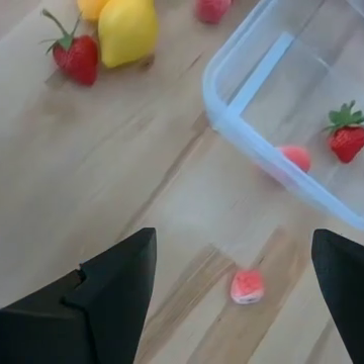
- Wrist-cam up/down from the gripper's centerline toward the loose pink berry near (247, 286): down
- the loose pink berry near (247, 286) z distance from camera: 0.25 m
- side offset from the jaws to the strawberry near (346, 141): right 0.11 m
